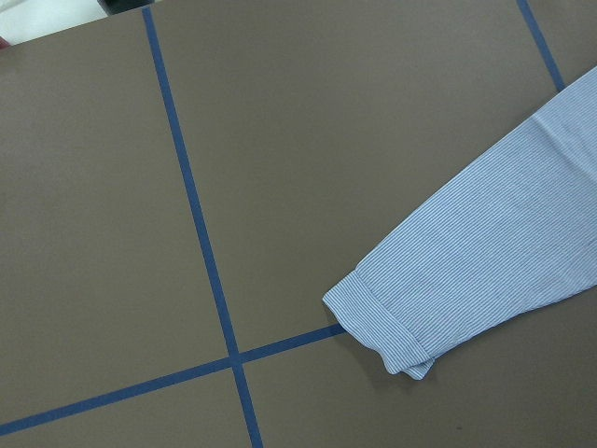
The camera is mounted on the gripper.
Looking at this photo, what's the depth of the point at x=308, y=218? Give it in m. 0.438 meters
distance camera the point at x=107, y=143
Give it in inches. 18.1 inches
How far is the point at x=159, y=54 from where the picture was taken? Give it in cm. 47.5 centimeters
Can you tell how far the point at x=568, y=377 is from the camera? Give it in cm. 40.2 centimeters
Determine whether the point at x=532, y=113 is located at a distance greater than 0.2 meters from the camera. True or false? True
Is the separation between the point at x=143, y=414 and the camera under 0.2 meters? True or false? False
